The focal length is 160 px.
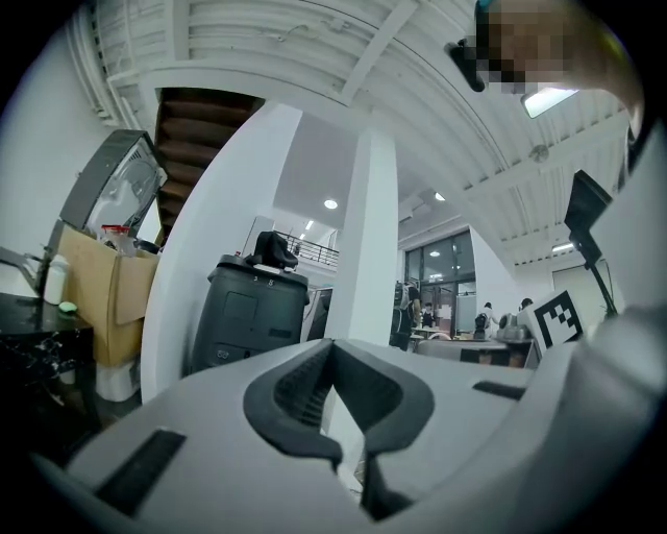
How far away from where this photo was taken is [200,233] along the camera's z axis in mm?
679

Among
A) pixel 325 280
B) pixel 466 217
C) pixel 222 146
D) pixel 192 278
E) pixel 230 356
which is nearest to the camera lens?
pixel 230 356

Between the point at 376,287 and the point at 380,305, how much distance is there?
0.077 m

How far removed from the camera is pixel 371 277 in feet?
2.101

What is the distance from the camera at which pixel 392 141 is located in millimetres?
992

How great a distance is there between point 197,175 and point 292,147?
3.594 meters

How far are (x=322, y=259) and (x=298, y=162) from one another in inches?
157.71

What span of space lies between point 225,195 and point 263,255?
48.8cm

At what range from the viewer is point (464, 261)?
495.3 cm

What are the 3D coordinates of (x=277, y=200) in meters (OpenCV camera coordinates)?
(-2.284, -2.651, 6.035)

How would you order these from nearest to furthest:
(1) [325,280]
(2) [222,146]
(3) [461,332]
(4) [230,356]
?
1. (4) [230,356]
2. (2) [222,146]
3. (3) [461,332]
4. (1) [325,280]

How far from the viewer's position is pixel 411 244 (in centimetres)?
671.1

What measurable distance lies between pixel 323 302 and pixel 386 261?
0.616 metres

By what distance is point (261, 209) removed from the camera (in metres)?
2.182

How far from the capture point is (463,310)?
14.792ft

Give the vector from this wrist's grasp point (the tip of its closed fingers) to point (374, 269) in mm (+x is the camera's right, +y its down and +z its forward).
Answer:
(170, -33, 546)

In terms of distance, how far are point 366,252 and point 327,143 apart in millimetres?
4618

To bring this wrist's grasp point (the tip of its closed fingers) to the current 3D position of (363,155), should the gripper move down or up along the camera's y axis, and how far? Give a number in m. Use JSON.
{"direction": "up", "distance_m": 0.806}

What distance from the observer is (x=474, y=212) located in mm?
1637

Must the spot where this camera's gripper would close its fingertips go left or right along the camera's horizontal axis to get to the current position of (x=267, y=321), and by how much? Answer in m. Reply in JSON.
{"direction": "left", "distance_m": 0.335}

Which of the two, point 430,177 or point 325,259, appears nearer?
point 430,177

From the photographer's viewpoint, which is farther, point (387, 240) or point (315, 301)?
point (315, 301)

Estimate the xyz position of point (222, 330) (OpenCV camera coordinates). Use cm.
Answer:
(-52.4, 31.1, 62.4)

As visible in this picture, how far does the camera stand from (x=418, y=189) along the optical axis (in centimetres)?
447.3

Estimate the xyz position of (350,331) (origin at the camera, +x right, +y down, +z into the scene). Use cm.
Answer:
(6.6, 24.8, 55.8)

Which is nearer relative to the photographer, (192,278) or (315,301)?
(192,278)

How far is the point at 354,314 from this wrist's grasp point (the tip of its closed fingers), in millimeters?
493
